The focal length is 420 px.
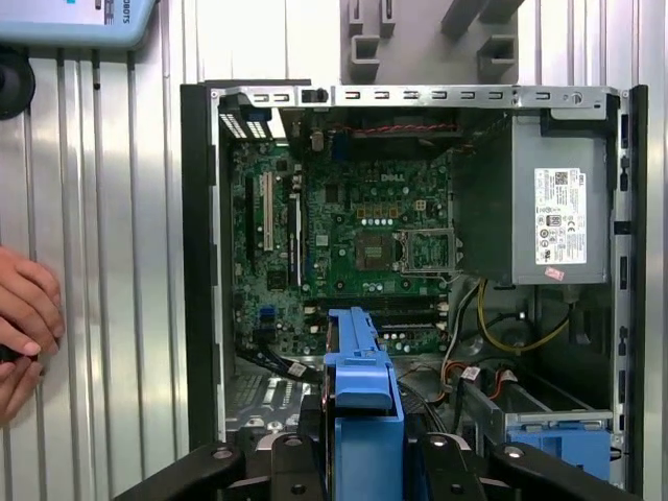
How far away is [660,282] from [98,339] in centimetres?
68.0

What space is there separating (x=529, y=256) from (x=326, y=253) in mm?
215

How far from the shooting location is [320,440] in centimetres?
12.7

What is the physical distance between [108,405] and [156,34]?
17.25 inches

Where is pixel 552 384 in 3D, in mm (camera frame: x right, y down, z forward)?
(224, 131, 416)

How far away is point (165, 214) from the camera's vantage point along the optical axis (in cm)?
48.2

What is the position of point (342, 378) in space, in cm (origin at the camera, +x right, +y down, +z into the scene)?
(0.4, 4.1, 13.7)

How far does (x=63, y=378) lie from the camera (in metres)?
0.483

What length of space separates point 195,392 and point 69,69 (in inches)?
16.15

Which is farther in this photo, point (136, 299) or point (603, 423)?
point (136, 299)

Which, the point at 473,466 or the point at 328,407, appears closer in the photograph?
the point at 473,466

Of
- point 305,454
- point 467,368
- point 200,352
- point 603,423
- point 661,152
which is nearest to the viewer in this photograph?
point 305,454

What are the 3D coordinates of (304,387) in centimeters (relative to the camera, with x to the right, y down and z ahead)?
(-2.8, 13.6, 42.6)

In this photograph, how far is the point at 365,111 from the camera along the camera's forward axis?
319mm

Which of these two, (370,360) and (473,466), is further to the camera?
(370,360)

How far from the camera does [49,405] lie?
0.483m

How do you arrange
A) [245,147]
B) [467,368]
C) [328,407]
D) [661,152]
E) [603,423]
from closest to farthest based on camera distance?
[328,407] < [603,423] < [467,368] < [245,147] < [661,152]

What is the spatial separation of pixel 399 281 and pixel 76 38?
0.440m

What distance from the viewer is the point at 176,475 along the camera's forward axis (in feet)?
0.321

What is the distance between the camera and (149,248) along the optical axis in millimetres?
483

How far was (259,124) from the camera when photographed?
1.315ft

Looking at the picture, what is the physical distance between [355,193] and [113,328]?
32.3cm

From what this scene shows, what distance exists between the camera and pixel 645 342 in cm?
32.2
